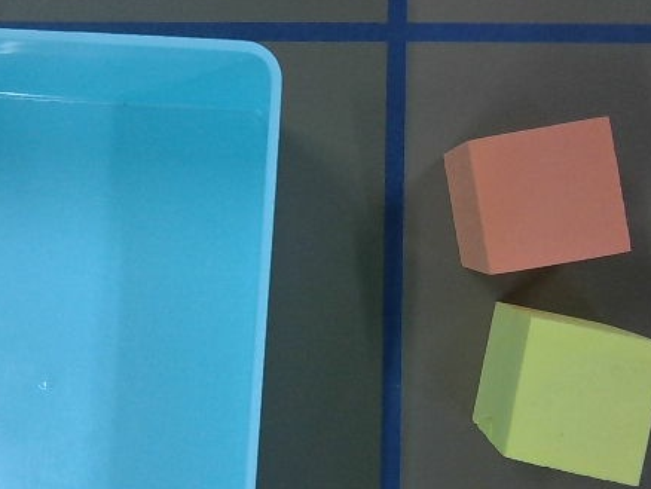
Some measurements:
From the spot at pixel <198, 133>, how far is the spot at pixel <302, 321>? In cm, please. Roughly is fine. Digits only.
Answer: 12
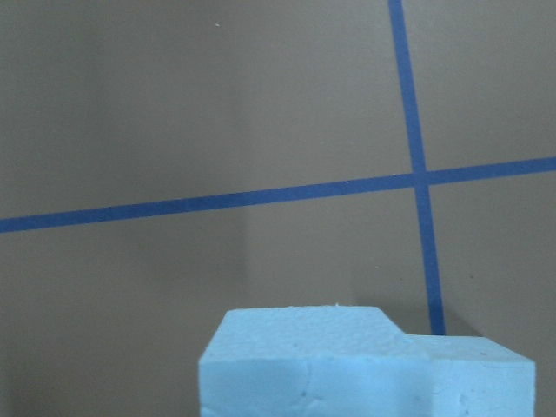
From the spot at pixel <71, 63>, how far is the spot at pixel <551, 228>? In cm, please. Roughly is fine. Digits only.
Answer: 36
